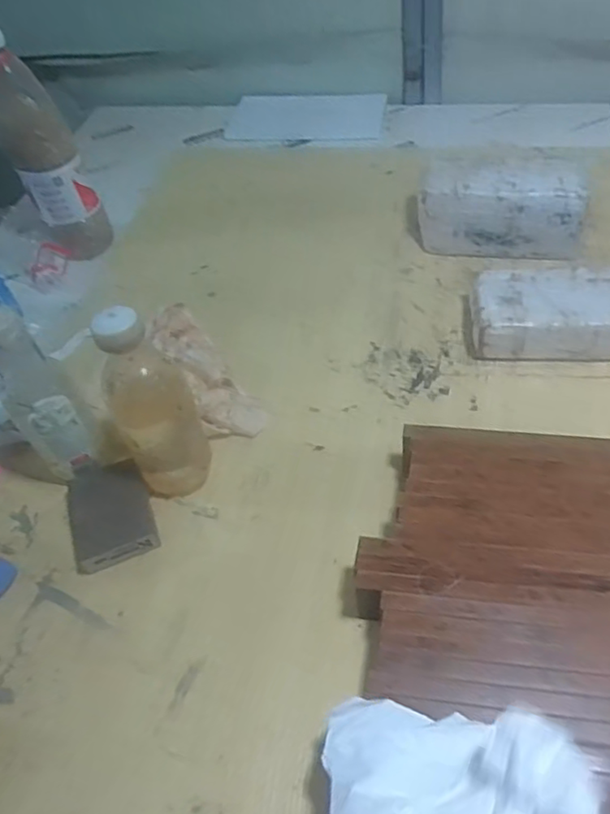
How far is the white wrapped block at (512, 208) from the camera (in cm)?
84.6
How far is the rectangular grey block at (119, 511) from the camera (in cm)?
62.5
